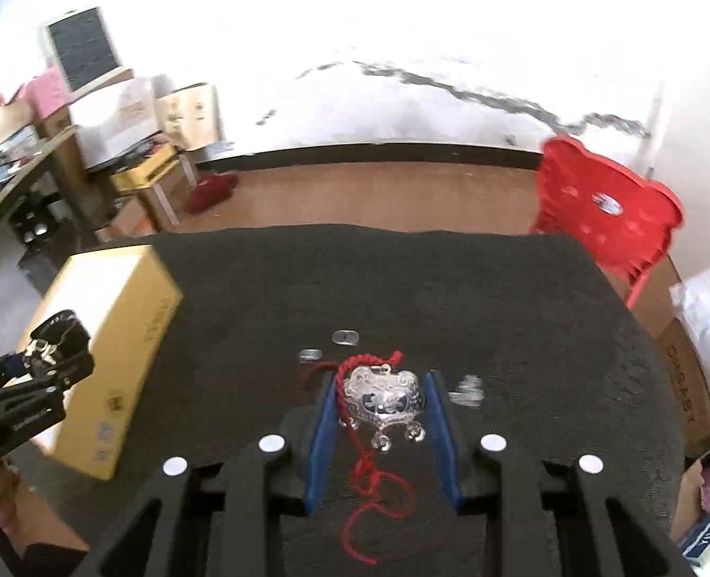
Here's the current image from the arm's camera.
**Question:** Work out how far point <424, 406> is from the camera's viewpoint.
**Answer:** 11.6cm

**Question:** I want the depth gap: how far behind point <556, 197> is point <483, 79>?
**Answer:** 56.8cm

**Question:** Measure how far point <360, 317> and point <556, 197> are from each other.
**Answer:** 54.0cm

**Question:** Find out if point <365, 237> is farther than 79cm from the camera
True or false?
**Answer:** false

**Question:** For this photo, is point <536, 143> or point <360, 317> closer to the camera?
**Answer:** point <360, 317>

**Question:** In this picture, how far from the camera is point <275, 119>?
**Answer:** 149.7cm

